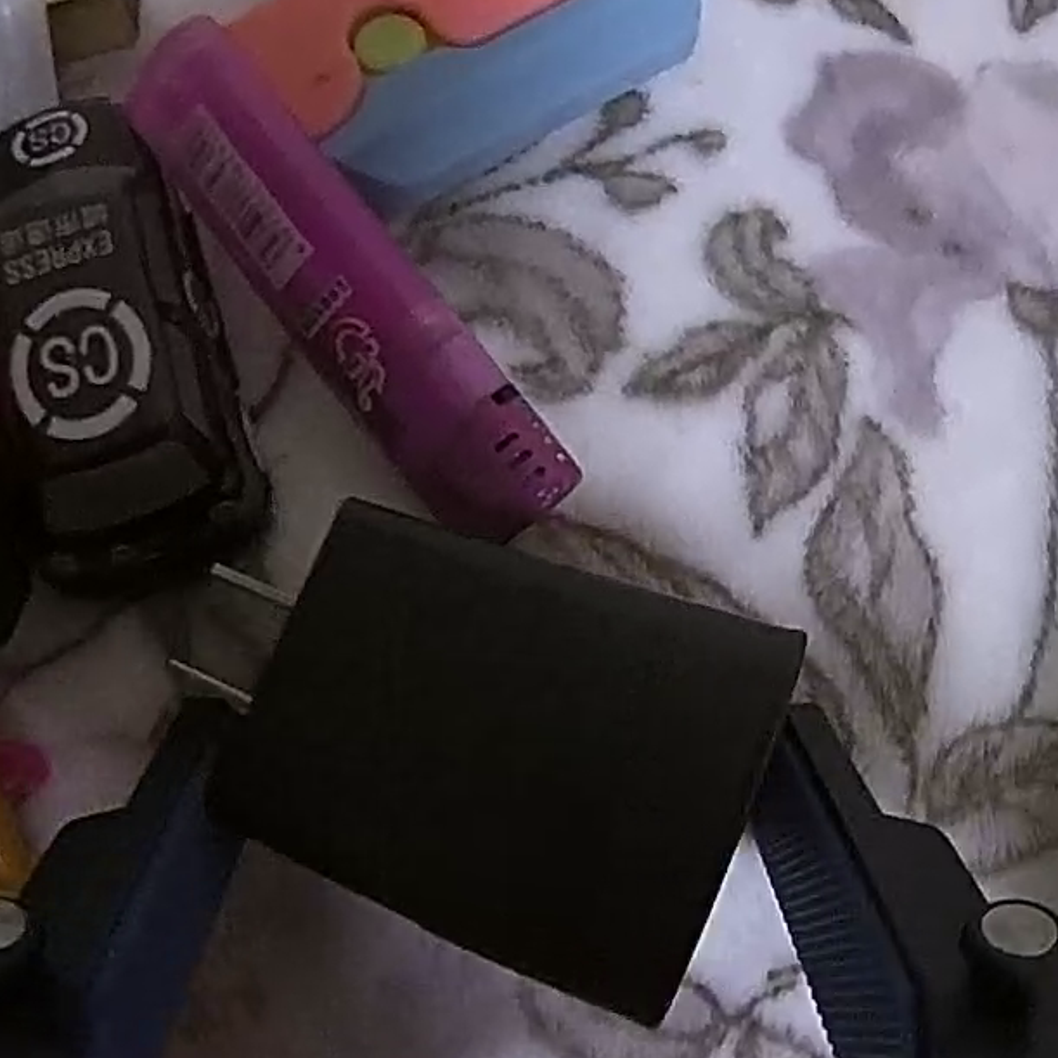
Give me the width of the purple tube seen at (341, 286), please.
approx. 0.017 metres
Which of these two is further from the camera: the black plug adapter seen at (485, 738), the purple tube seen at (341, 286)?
the purple tube
